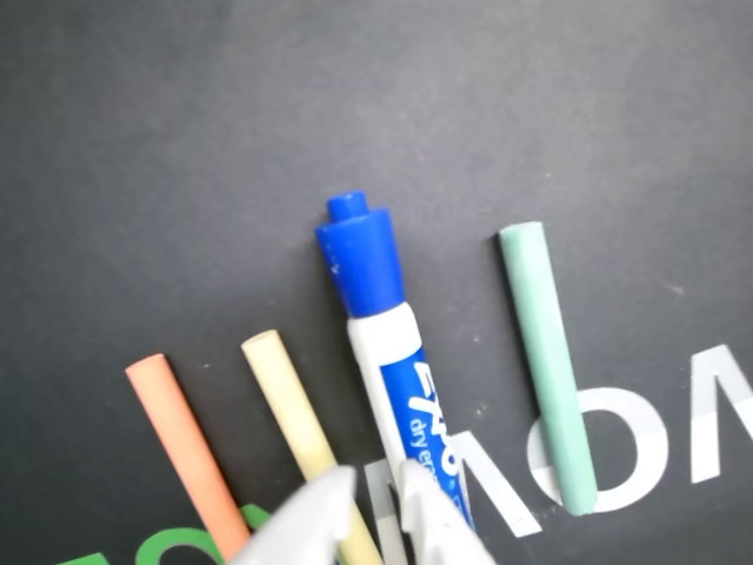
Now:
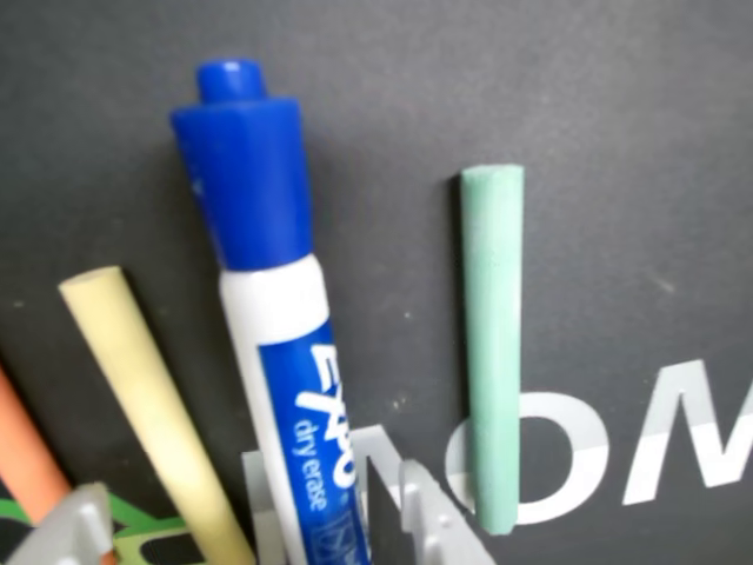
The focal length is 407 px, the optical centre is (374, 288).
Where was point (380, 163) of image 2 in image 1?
[441, 234]
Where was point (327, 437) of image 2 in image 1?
[433, 432]
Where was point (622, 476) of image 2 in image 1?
[685, 456]
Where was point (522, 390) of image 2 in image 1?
[579, 387]
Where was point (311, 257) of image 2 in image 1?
[405, 303]
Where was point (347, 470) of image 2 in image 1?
[451, 461]
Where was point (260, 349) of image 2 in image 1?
[380, 368]
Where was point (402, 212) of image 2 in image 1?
[461, 264]
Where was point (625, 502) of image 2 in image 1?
[694, 480]
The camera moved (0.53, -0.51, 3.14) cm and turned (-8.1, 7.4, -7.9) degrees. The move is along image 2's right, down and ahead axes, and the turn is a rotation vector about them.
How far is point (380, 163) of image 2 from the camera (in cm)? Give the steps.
Match in image 1: (441, 234)
Lens distortion: small
With the camera's turn undone = (441, 234) rotated by (8.1, -7.4, 7.9) degrees = (400, 182)
Shift in x = 400 - 380 = 20 px
Pixels from centre = 400 - 374 = 26 px
Depth = (focal length * move right - pixels from centre * move ahead) / shift = (407 * 0.53 - 26 * 3.14) / 20 = (215.71 - 81.64) / 20 = 134.07 / 20 = 6.7 cm
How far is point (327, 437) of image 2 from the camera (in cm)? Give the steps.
Match in image 1: (433, 432)
Lens distortion: small
With the camera's turn undone = (433, 432) rotated by (8.1, -7.4, 7.9) degrees = (363, 372)
Shift in y = 372 - 437 = -65 px
Pixels from centre = 372 - 288 = 84 px
Depth = (focal length * move down - pixels from centre * move ahead) / shift = (407 * (-0.51) - 84 * 3.14) / (-65) = (-207.57 - 263.76) / (-65) = -471.33 / (-65) = 7.3 cm
